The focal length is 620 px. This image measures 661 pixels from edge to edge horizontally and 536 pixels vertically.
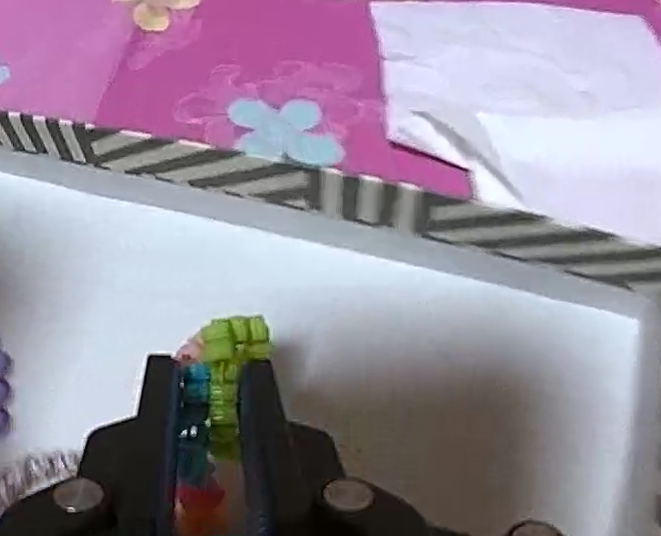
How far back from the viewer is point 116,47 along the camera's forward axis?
0.762 ft

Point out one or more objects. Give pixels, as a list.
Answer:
- multicoloured bracelet (233, 346)

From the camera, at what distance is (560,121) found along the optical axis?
0.679 ft

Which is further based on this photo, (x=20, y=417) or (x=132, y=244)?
(x=132, y=244)

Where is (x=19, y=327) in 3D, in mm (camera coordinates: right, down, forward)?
(-96, 20, 174)

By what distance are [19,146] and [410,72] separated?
0.145m

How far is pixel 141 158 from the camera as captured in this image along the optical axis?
0.173 m

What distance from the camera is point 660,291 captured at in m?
0.159

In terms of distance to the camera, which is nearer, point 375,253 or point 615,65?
point 375,253

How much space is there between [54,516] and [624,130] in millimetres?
217

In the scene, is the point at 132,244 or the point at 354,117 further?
the point at 354,117

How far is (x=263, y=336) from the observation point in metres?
0.137

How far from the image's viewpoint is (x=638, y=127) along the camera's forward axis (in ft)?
0.685

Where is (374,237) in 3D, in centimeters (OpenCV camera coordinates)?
(1.3, -0.8, 17.6)

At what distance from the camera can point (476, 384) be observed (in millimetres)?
167

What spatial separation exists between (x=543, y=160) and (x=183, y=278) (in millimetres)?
124

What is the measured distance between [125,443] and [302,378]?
0.259 ft

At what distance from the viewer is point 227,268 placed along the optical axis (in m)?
0.184
